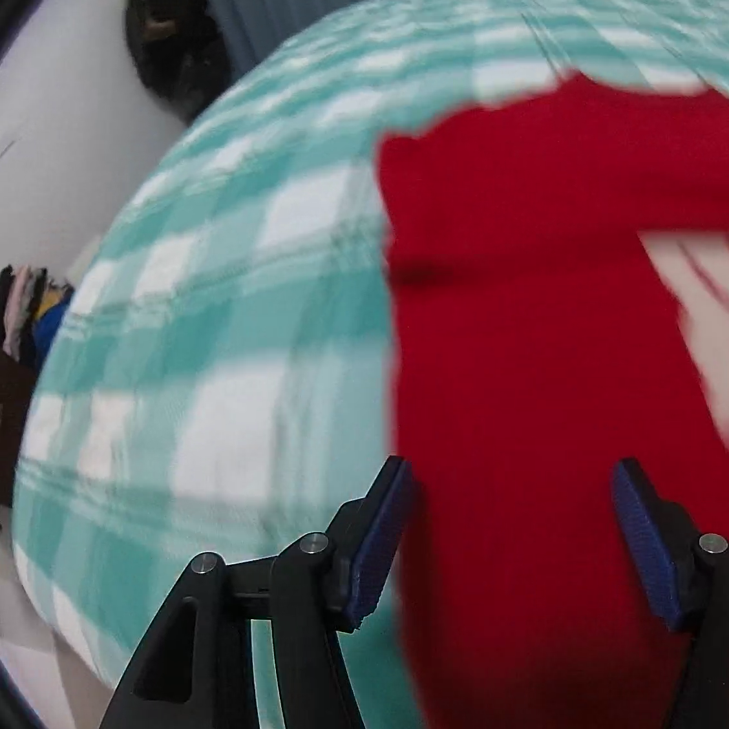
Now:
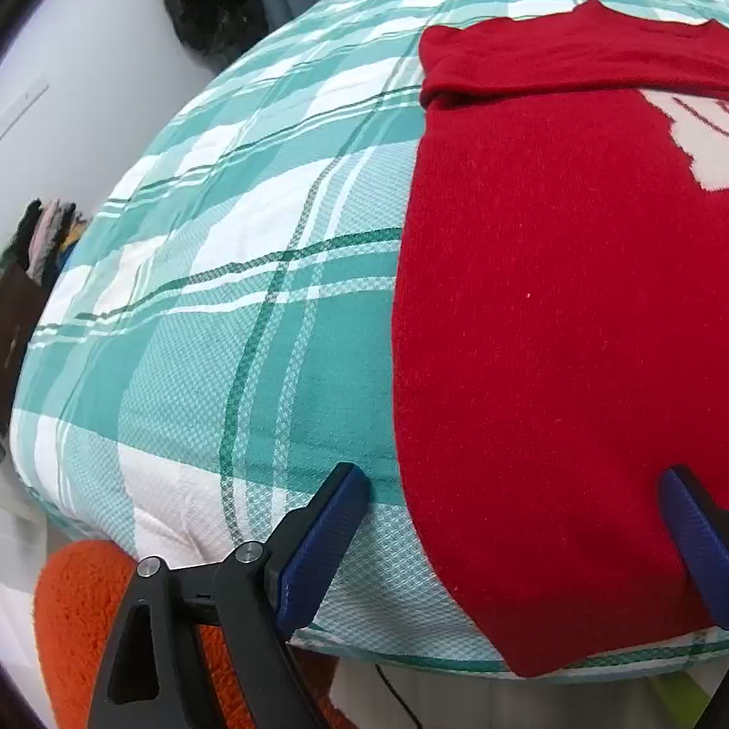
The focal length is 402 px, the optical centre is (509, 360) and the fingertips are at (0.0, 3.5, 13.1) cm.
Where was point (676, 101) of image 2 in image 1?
[685, 256]
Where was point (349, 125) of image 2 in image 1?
[305, 290]
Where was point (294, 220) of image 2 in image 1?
[267, 464]
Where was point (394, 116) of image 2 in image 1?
[357, 289]
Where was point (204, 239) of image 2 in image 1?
[175, 446]
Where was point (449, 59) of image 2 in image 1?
[415, 202]
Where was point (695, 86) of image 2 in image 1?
[705, 227]
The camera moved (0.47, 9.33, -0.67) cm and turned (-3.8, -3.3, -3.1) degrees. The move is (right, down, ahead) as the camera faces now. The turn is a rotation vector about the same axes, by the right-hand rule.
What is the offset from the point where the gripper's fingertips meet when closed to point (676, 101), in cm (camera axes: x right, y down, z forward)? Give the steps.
In image 1: (685, 256)
Lens distortion: too large to triangulate
Depth ≈ 17.7 cm
Right of the camera ≈ 9.4 cm
Down from the camera ≈ -14.6 cm
From the fingertips = (right, down, depth) − fingertips = (9.4, -14.6, 17.7) − (0.0, 3.5, 13.1) = (9.4, -18.1, 4.6) cm
Between the fingers? no
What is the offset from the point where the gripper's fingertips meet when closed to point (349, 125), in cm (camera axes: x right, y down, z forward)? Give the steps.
In image 1: (305, 290)
Lens distortion: too large to triangulate
Depth ≈ 20.9 cm
Right of the camera ≈ -10.2 cm
Down from the camera ≈ -15.0 cm
From the fingertips = (right, down, depth) − fingertips = (-10.2, -15.0, 20.9) − (0.0, 3.5, 13.1) = (-10.2, -18.5, 7.8) cm
Between the fingers? no
